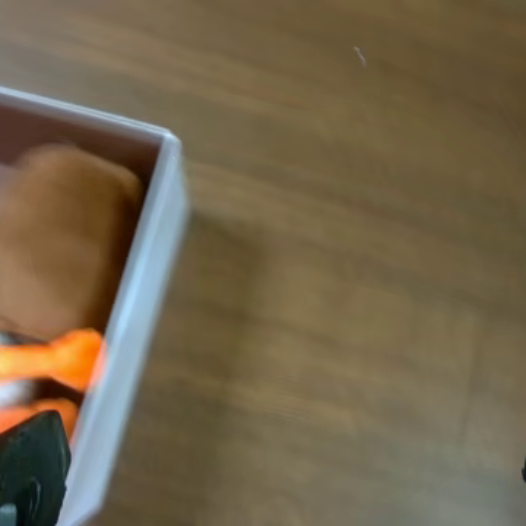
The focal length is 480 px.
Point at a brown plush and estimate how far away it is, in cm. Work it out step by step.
Pixel: (38, 284)
Edges: (22, 334), (81, 150)
Size in the image = √((81 − 22)² + (334 − 150)²) = 193 px
Physical size ≈ 9.6 cm
Distance from the camera = focal length × physical size ÷ size in the image = 480 × 9.6 ÷ 193 = 23.9 cm
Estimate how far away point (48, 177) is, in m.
0.230
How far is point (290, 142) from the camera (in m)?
0.356
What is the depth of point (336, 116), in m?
0.370
